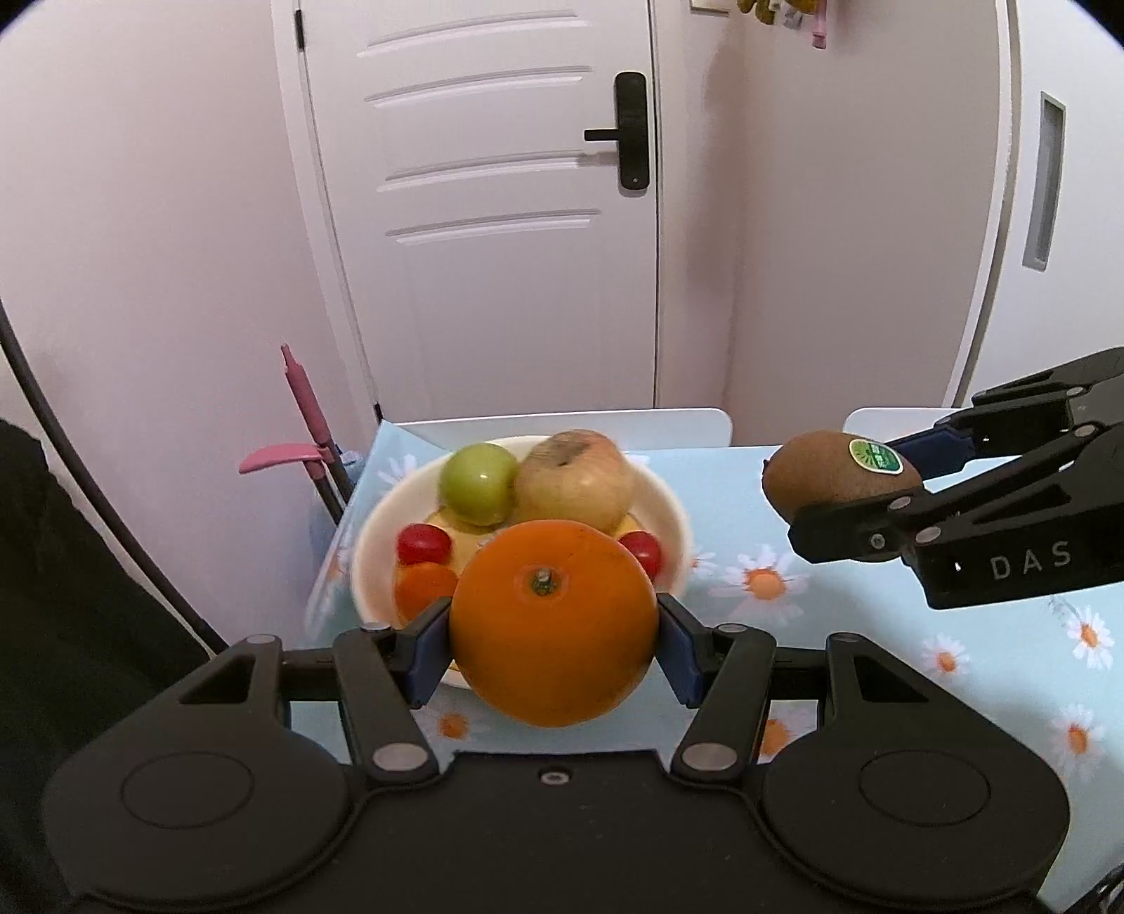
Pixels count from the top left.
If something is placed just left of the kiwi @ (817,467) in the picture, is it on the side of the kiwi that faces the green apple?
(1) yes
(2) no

(1)

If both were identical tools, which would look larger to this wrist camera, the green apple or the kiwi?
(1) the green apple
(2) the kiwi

(2)

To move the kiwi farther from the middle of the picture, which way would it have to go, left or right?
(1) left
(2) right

(2)

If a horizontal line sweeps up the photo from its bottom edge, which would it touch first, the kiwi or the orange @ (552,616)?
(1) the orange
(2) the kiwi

(1)

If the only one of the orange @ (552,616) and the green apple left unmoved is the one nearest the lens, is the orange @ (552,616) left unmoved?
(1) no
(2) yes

(2)

